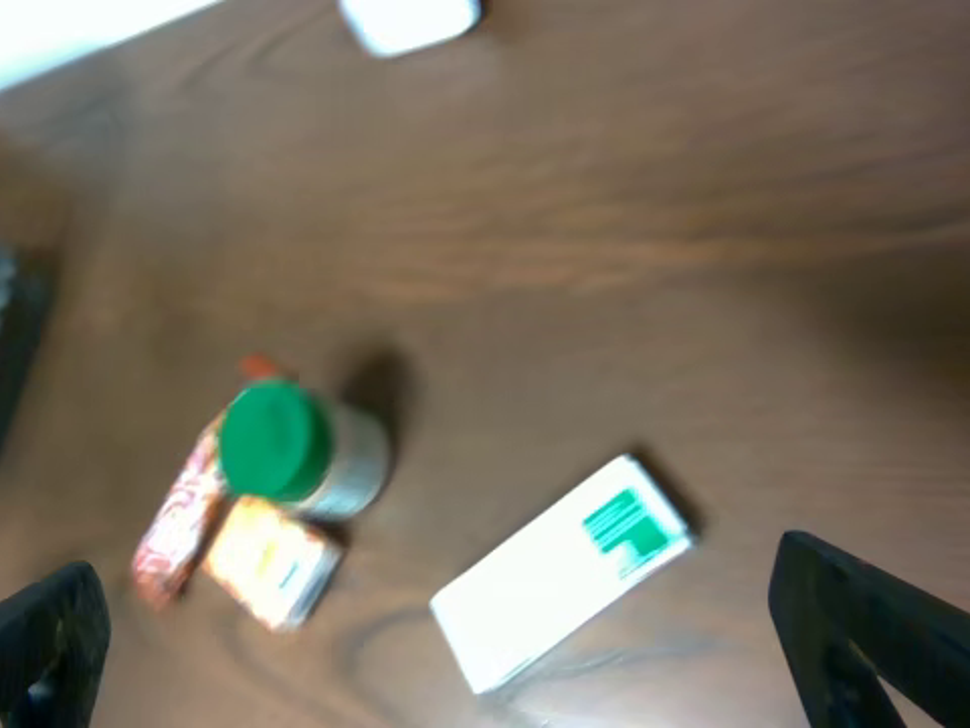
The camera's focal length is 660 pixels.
In the camera's view, which direction should the gripper travel to reach the green lid, right or left?
=> left
In image coordinates where y increases downward, which object has the smaller y value: the small packet near [273, 557] or the green lid?
=> the green lid
